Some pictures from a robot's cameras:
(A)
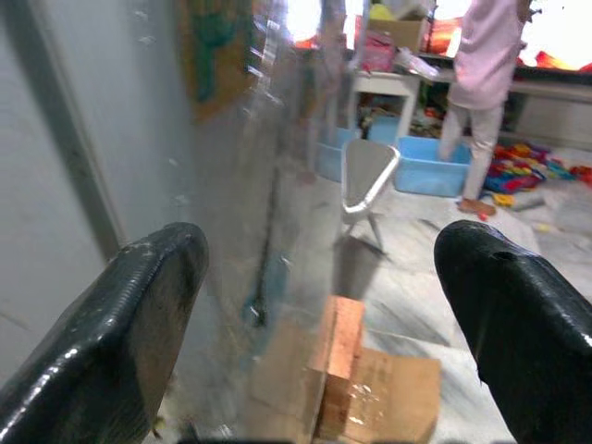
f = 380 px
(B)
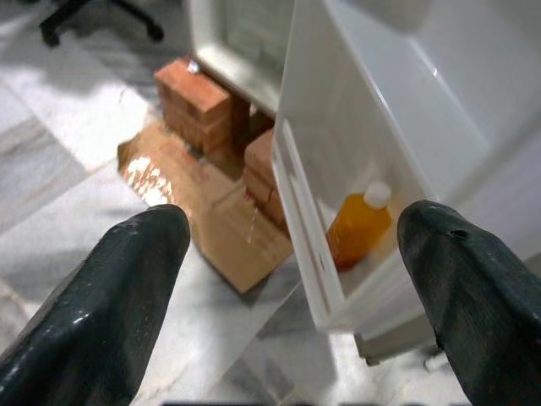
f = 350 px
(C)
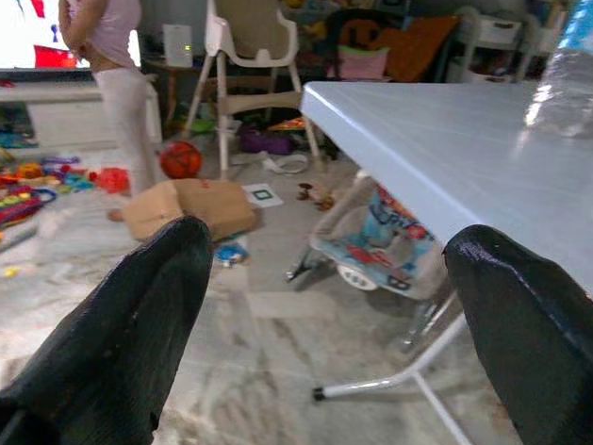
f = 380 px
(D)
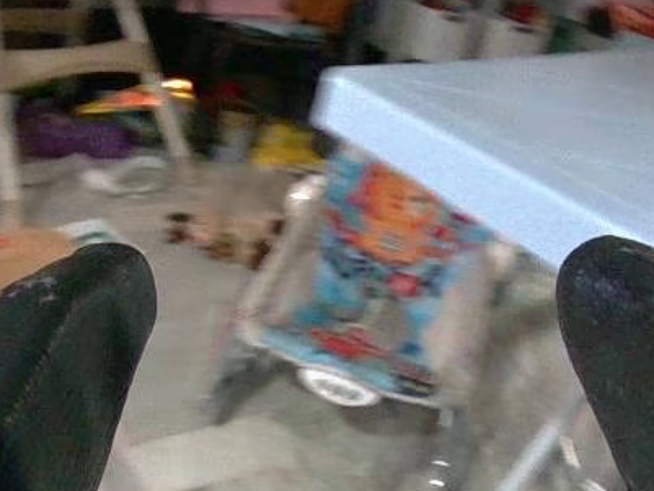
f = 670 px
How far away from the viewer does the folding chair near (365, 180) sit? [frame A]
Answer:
96.3 cm
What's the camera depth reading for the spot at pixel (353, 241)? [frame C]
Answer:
126.0 cm
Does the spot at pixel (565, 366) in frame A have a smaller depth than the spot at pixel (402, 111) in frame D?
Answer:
yes
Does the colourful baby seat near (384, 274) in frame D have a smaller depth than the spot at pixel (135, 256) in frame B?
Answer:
no
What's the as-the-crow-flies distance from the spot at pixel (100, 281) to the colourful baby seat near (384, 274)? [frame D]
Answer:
129.0 cm
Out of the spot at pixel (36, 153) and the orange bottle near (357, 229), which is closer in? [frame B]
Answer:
the orange bottle near (357, 229)
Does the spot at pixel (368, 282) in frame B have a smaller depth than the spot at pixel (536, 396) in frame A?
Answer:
no
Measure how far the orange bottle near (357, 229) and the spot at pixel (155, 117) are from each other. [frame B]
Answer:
88.3 cm
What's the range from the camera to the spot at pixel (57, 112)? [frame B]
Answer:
107.7 cm
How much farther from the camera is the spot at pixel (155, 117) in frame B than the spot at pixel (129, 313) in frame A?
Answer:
104.4 cm
